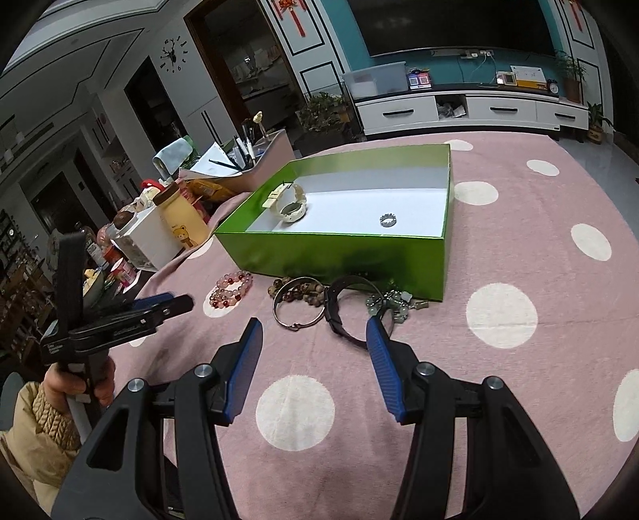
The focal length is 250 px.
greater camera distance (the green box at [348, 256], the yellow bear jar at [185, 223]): the yellow bear jar
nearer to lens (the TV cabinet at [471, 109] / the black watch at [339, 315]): the black watch
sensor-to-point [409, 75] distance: 133.4 cm
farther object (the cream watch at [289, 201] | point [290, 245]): the cream watch at [289, 201]
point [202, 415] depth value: 5.5 cm
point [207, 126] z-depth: 244.8 cm
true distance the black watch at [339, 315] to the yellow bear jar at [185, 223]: 37.5 cm
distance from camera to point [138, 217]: 45.1 cm
